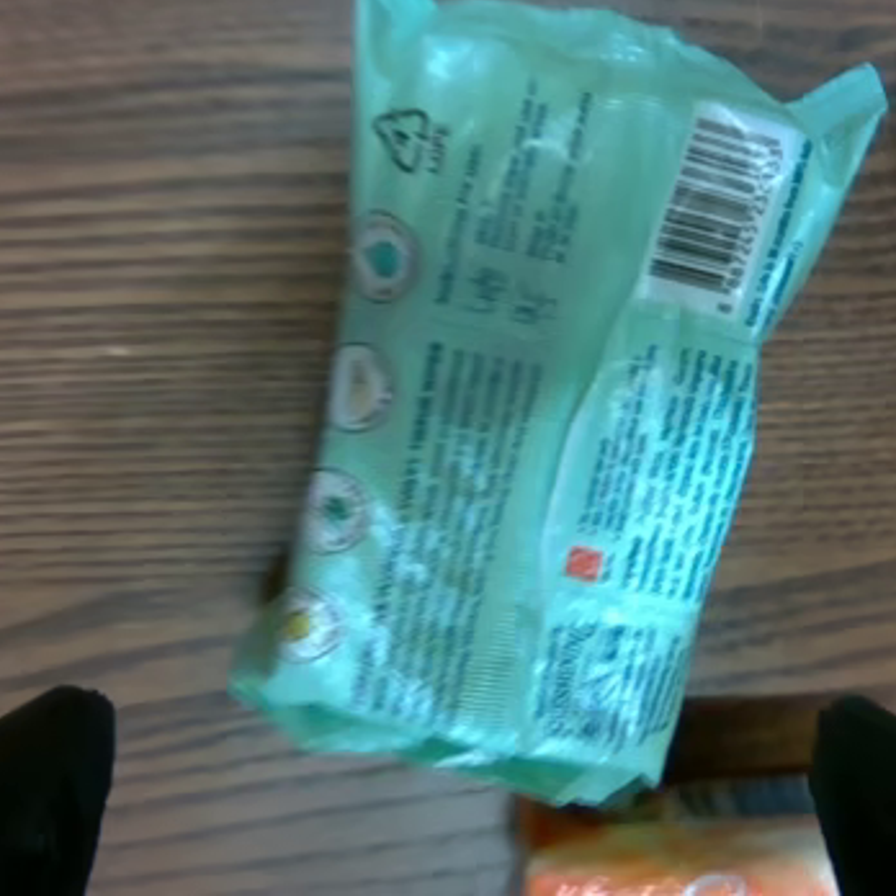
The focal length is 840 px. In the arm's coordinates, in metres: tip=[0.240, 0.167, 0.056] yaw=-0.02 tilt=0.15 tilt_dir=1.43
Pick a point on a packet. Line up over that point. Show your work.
Packet: pixel (603, 191)
Where the gripper would land: (462, 588)
Gap right in the image ~ 0.020 m
Gap up in the image ~ 0.059 m
Image right, in the arm's axes = (cos(yaw), sin(yaw)) = (cos(-0.02), sin(-0.02)) = (1.000, -0.020)
Image up, in the arm's axes = (-sin(yaw), cos(yaw)) = (0.020, 1.000)
Move = gap right * image right + gap up * image up = 0.020 * (1.000, -0.020) + 0.059 * (0.020, 1.000) = (0.021, 0.059) m
Goal = tip + move = (0.240, 0.167) + (0.021, 0.059) = (0.261, 0.226) m
Distance to move = sqrt(0.021**2 + 0.059**2) = 0.063 m
Lined up before moving (within 0.02 m)? 0.063 >= 0.02, so no
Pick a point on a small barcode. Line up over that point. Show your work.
Small barcode: pixel (735, 158)
Where the gripper would land: (462, 588)
Gap right in the image ~ 0.040 m
Gap up in the image ~ 0.065 m
Image right, in the arm's axes = (cos(yaw), sin(yaw)) = (cos(-0.02), sin(-0.02)) = (1.000, -0.020)
Image up, in the arm's axes = (-sin(yaw), cos(yaw)) = (0.020, 1.000)
Move = gap right * image right + gap up * image up = 0.040 * (1.000, -0.020) + 0.065 * (0.020, 1.000) = (0.041, 0.064) m
Goal = tip + move = (0.240, 0.167) + (0.041, 0.064) = (0.281, 0.231) m
Distance to move = sqrt(0.041**2 + 0.064**2) = 0.076 m
Lined up before moving (within 0.02 m)? 0.076 >= 0.02, so no
